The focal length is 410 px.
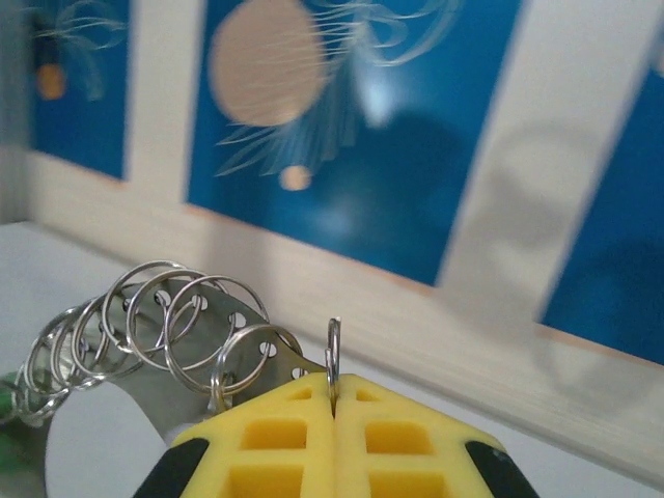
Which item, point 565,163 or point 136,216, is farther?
point 136,216

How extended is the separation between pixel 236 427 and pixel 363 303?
511mm

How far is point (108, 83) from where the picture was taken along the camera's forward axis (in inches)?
25.96

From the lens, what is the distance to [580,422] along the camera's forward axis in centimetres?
49.4

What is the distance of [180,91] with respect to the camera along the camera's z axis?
0.610 metres

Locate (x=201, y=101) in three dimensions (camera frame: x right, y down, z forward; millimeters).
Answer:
(-189, -218, 600)

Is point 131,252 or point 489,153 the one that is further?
point 131,252

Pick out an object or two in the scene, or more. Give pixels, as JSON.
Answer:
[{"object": "keyring", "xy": [171, 322]}]

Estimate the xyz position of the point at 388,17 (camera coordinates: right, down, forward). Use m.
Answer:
(0.069, -0.273, 0.477)

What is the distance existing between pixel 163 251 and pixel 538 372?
0.594 m

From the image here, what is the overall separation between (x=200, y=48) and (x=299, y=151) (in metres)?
0.212

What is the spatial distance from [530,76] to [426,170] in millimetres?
148

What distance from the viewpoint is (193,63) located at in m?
0.591

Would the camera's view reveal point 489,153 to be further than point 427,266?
No

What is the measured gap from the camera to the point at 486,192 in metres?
0.481

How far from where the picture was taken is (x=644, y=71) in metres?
0.399

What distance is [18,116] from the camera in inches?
29.23

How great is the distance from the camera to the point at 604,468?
1.504ft
